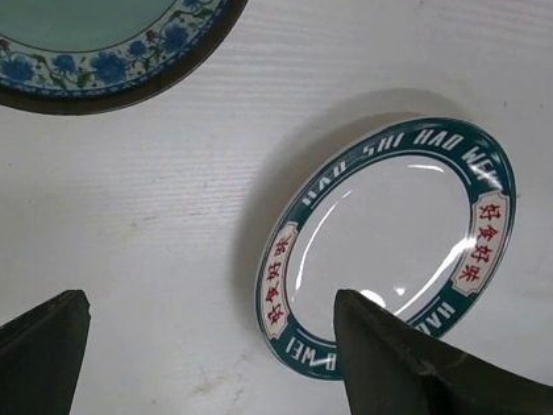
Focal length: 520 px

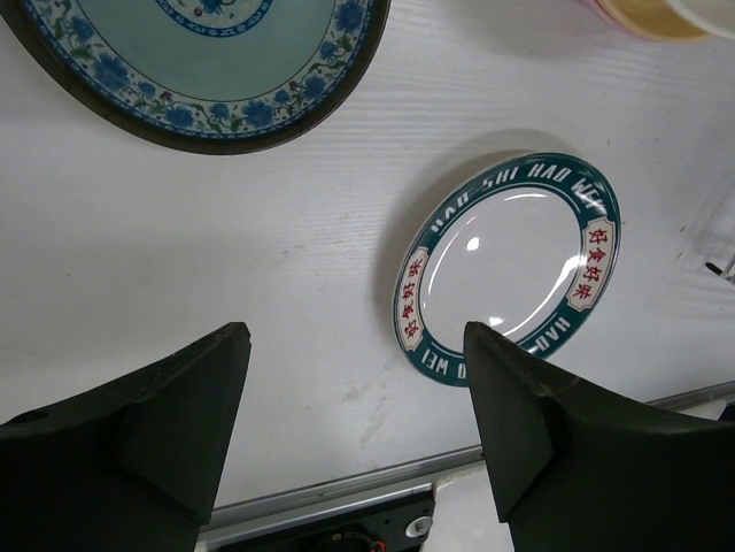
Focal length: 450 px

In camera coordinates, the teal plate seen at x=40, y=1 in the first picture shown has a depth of 19cm.
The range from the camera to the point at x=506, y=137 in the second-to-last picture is 33cm.
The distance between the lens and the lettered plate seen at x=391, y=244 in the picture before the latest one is 32cm.
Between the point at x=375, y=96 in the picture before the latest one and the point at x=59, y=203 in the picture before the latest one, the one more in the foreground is the point at x=59, y=203 in the picture before the latest one.
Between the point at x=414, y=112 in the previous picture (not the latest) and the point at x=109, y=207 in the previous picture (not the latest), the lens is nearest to the point at x=109, y=207 in the previous picture (not the latest).
